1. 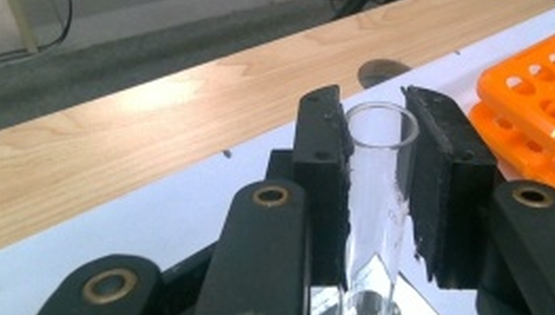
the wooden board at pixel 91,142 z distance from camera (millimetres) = 297
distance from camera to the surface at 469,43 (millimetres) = 382
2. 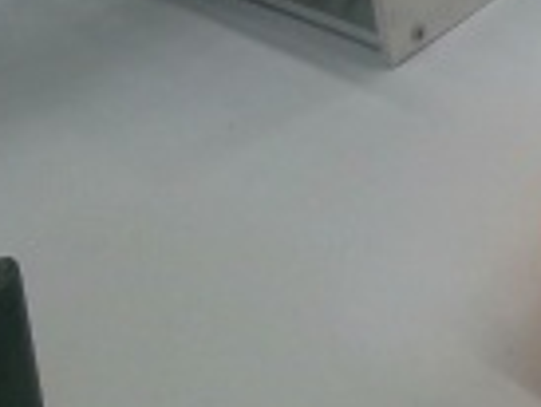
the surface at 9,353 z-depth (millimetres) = 84
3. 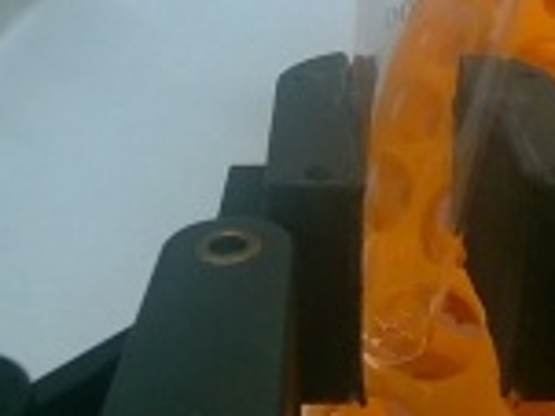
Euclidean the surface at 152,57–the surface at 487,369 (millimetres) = 158
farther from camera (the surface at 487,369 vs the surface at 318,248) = surface at 487,369
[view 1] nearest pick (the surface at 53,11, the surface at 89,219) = surface at 89,219
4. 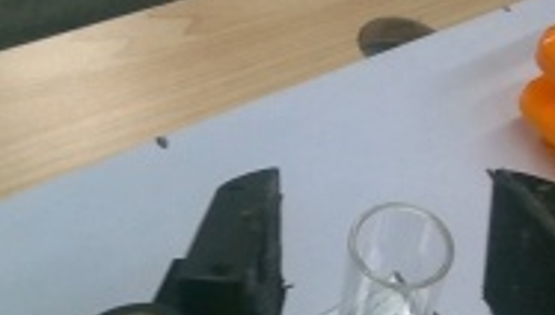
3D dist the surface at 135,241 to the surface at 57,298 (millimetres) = 31
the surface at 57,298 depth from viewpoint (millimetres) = 202
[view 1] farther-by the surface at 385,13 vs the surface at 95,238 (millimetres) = 179
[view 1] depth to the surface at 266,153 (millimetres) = 267
